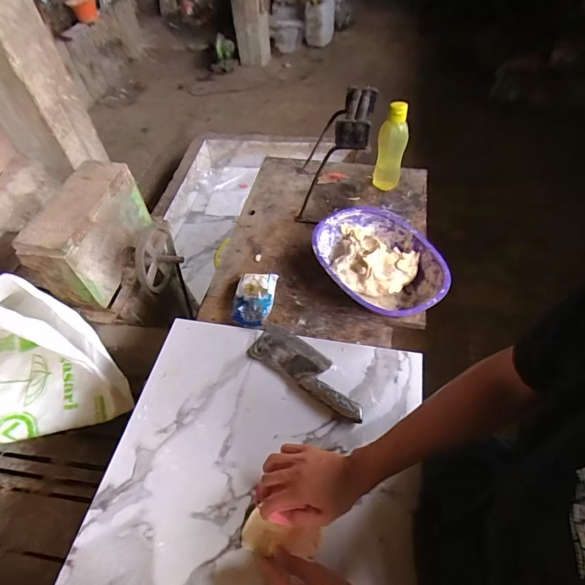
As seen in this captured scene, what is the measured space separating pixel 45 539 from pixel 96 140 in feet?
5.23

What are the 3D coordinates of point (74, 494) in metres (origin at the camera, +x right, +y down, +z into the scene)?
(-0.550, 0.508, 0.960)

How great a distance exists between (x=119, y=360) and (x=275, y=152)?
174.7cm

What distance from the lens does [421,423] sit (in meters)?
0.48

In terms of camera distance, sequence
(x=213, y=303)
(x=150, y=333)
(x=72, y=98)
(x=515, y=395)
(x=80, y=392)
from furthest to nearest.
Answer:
(x=72, y=98), (x=150, y=333), (x=80, y=392), (x=213, y=303), (x=515, y=395)

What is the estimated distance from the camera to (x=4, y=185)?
61.95 inches

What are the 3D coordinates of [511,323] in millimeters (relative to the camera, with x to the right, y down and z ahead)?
(949, 135, 1652)

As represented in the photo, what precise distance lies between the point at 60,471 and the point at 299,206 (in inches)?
36.85

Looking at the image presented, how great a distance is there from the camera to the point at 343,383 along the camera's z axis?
0.68 m

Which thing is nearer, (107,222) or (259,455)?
(259,455)

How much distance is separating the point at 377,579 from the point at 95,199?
3.235 feet

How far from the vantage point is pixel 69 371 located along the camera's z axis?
0.98 metres

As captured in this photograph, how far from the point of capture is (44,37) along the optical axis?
56.30 inches

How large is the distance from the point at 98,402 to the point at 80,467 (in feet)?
0.65

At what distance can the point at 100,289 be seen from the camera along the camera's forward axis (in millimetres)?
1000

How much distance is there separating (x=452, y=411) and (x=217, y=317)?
49.5 cm

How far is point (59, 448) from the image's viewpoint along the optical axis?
103.6 centimetres

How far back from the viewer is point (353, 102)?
2.860 feet

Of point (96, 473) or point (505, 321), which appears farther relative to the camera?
point (505, 321)

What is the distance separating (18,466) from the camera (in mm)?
1005

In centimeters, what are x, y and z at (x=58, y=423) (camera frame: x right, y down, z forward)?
(-57.7, 32.5, 94.2)

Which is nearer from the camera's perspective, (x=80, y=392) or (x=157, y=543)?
(x=157, y=543)

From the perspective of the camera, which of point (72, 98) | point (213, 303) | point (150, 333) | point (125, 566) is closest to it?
point (125, 566)
